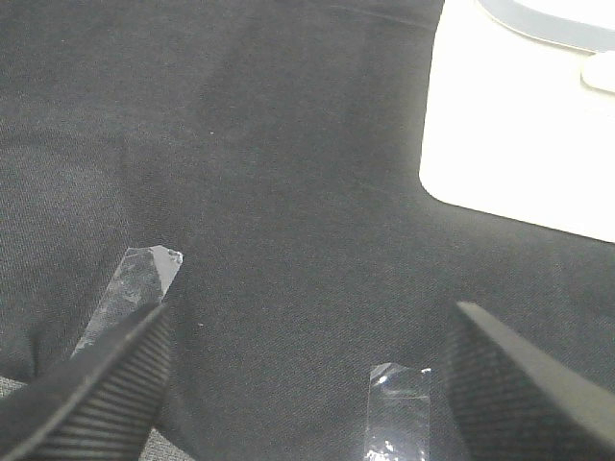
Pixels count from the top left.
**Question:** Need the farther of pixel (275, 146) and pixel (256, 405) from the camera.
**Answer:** Pixel (275, 146).

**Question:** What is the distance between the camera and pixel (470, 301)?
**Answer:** Roughly 15.9 inches.

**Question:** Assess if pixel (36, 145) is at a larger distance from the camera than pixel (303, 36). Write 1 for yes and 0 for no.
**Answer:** 0

